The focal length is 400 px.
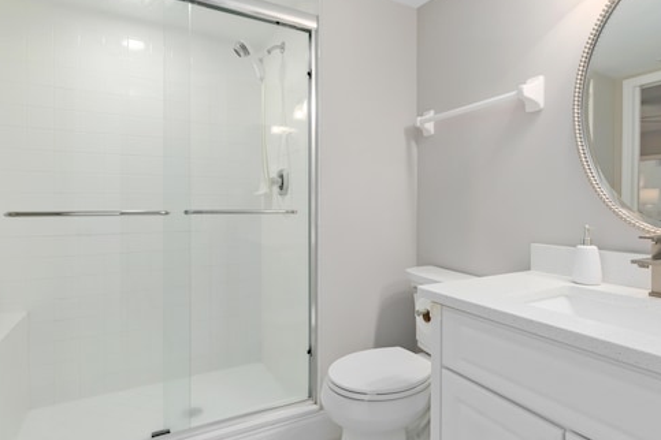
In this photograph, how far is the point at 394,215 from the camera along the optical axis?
2058 mm

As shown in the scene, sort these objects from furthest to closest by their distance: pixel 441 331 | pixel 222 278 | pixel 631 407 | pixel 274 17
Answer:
pixel 222 278 > pixel 274 17 > pixel 441 331 > pixel 631 407

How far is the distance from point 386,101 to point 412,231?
0.70m

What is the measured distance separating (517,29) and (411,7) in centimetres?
75

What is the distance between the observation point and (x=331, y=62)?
187 cm

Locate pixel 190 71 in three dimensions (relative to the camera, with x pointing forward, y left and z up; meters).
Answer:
(1.91, 0.65, 0.70)

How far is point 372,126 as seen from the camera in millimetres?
1980

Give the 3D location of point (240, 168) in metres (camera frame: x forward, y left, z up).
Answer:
(2.09, 0.46, 0.27)

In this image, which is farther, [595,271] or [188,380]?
[188,380]

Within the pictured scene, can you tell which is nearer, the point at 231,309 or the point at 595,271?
the point at 595,271

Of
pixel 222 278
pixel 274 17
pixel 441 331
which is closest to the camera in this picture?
pixel 441 331

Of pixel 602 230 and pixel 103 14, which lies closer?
pixel 602 230

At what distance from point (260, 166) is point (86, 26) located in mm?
1000

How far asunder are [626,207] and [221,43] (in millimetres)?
1811

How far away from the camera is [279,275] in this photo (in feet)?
6.88

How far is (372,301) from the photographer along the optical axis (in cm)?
202

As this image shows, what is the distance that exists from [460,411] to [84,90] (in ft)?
6.88

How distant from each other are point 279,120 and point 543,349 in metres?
1.61

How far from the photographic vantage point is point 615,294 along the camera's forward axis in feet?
3.48

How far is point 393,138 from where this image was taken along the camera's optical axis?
2.04 metres

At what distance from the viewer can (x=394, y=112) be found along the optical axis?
2037mm

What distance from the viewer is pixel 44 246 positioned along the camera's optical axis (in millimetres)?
2026

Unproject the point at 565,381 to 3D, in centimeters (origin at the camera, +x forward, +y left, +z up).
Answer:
(79, -48, -33)
